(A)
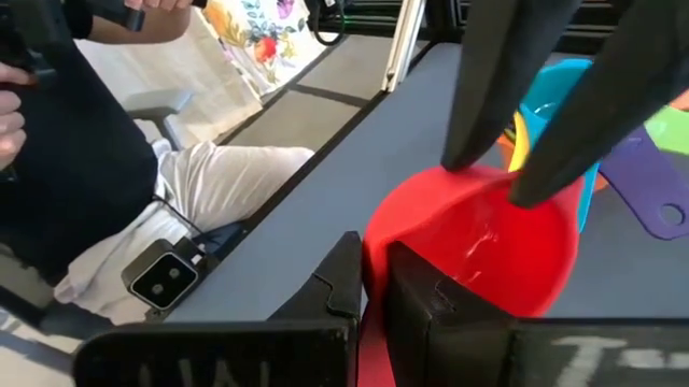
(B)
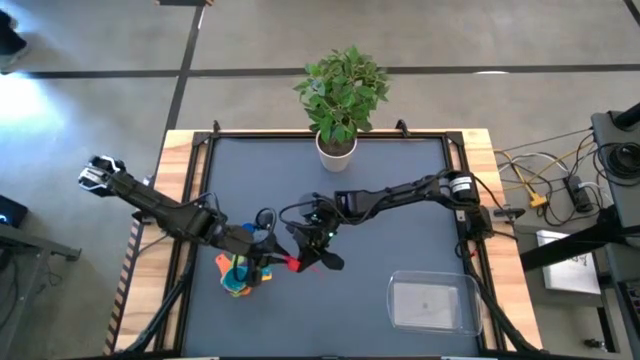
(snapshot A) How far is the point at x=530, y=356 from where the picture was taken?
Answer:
approx. 1.4in
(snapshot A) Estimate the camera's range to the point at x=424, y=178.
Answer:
approx. 3.9in
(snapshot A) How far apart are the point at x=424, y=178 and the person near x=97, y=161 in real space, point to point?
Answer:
approx. 32.7in
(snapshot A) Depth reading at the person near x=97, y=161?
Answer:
approx. 28.8in
